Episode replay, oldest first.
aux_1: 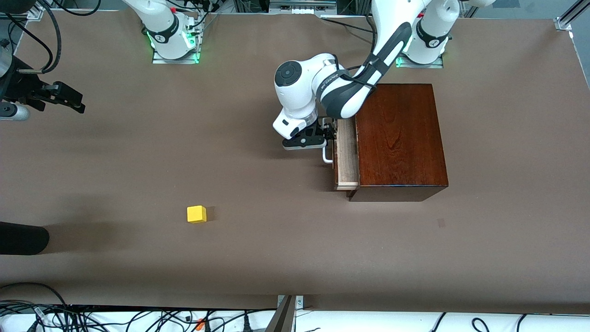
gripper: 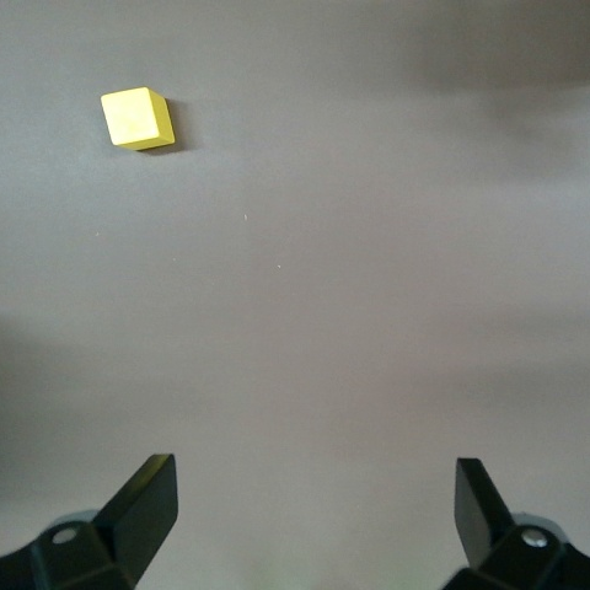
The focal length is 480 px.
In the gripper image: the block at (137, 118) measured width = 6.6 cm.
